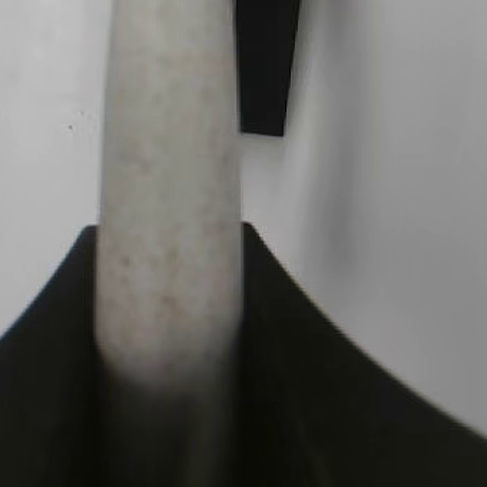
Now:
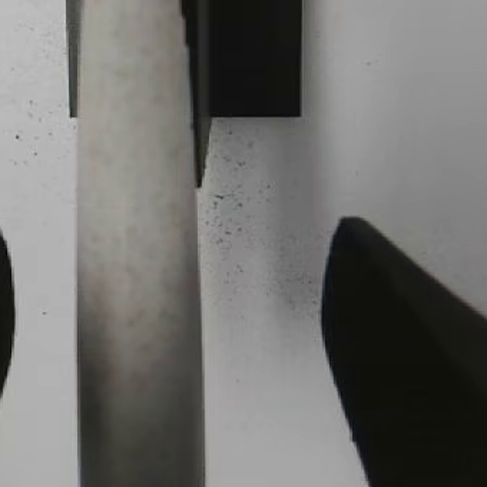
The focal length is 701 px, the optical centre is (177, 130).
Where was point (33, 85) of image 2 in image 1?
[88, 89]
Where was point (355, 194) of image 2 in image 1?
[317, 198]
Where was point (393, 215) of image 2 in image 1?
[343, 217]
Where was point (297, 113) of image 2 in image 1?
[280, 134]
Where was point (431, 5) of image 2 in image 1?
[386, 65]
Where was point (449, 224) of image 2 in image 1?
[383, 228]
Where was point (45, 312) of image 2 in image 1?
hidden
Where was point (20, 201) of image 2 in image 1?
[67, 174]
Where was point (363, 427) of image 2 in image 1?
on the gripper
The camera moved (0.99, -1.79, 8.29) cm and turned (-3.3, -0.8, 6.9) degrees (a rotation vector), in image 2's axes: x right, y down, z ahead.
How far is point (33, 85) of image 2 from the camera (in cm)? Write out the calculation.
Same point in image 1: (88, 89)
Lens distortion: small
With the camera's turn undone = (88, 89) rotated by (3.3, 0.8, -6.9) degrees = (91, 59)
Disparity in x = 91 - 33 = 58 px
Pixels from centre = 91 - 177 = -86 px
Depth = (focal length * move right - pixels from centre * move ahead) / disparity = (701 * 0.99 - (-86) * 8.29) / 58 = (693.99 - (-712.94)) / 58 = 1406.93 / 58 = 24.3 cm
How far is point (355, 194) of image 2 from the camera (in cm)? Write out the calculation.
Same point in image 1: (317, 198)
Lens distortion: small
With the camera's turn undone = (317, 198) rotated by (3.3, 0.8, -6.9) degrees = (331, 140)
Disparity in y = 140 - 194 = -54 px
Pixels from centre = 140 - 130 = 10 px
Depth = (focal length * move down - pixels from centre * move ahead) / disparity = (701 * (-1.79) - 10 * 8.29) / (-54) = (-1254.79 - 82.9) / (-54) = -1337.69 / (-54) = 24.8 cm
